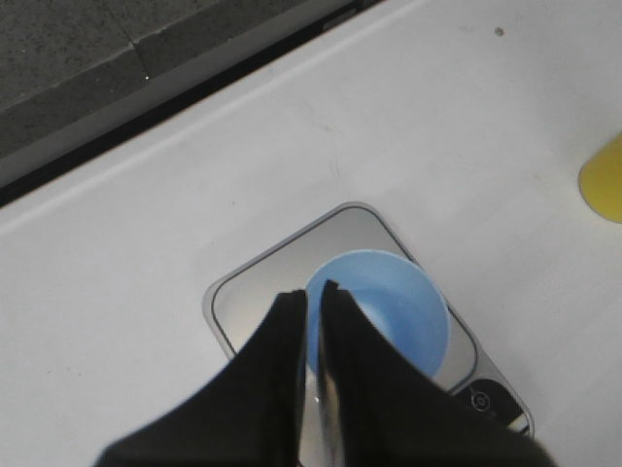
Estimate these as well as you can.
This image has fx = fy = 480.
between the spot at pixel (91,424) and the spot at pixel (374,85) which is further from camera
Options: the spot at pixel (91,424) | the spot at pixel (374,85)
the spot at pixel (374,85)
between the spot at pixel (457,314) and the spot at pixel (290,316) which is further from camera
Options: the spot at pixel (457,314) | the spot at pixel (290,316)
the spot at pixel (457,314)
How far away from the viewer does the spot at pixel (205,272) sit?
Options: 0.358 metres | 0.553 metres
0.358 metres
